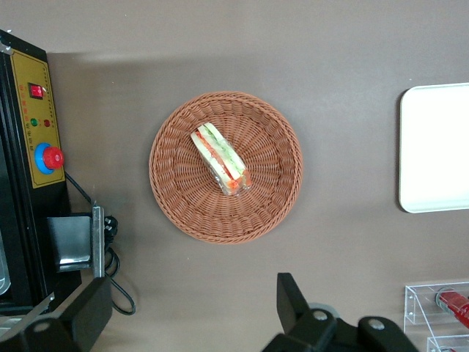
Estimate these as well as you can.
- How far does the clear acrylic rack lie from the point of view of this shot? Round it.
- It's roughly 65 cm from the lens.
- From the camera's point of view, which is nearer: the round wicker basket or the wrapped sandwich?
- The nearer one is the wrapped sandwich.
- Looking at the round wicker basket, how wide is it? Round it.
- Around 29 cm, I'd say.
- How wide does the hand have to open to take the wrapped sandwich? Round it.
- 5 cm or so.
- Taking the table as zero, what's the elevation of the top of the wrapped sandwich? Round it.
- It reaches 13 cm.
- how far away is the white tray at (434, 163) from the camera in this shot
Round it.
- Close to 60 cm.
